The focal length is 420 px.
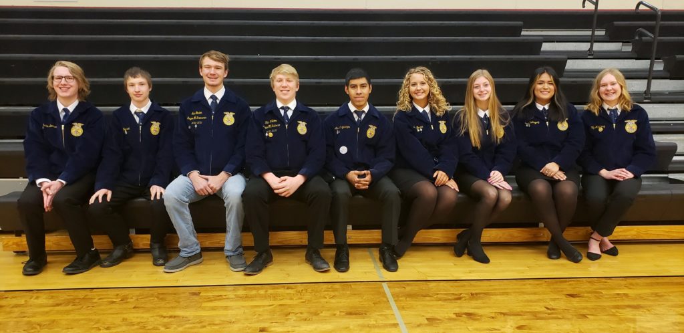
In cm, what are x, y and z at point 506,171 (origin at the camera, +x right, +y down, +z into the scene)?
(85, 3, 215)

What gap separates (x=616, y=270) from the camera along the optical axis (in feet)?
6.17

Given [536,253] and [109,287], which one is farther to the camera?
[536,253]

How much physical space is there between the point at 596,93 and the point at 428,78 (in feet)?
3.03

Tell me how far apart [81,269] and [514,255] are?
200 centimetres

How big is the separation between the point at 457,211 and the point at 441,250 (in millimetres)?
218

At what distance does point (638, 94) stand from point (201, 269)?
3.15 metres

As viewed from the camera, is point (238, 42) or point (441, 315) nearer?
point (441, 315)

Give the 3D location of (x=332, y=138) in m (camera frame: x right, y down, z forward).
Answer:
(-0.05, -0.14, 2.09)

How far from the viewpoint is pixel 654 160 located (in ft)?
6.96

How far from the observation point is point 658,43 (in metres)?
3.40

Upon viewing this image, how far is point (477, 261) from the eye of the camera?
198 centimetres

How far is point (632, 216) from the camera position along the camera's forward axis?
2172 mm

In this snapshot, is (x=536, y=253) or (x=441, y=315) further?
(x=536, y=253)

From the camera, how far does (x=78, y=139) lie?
6.43 ft

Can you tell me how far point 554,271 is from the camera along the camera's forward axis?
1.87 metres

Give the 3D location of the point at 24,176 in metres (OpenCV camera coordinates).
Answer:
(-1.72, 0.05, 2.26)

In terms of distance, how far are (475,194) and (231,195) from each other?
115cm

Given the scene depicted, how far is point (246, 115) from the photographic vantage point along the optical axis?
2.08 metres

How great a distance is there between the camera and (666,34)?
383cm

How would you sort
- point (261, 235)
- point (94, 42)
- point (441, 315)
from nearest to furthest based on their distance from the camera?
1. point (441, 315)
2. point (261, 235)
3. point (94, 42)

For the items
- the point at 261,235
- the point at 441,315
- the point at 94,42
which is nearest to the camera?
the point at 441,315

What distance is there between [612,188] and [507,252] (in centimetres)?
60
